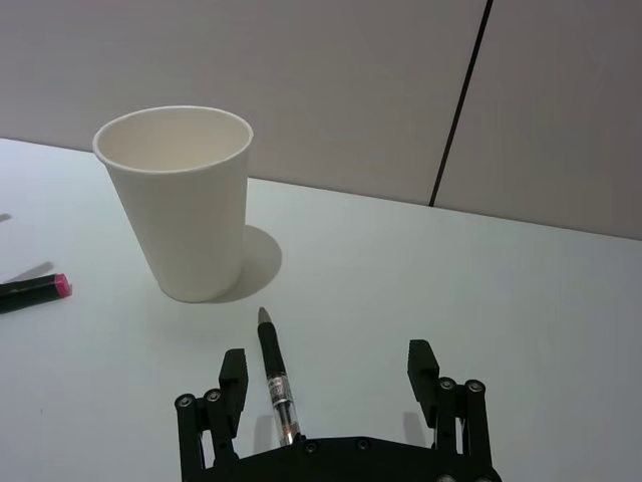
From the image, estimate how long the cup really is. (Unit: cm)

Around 13.2 cm.

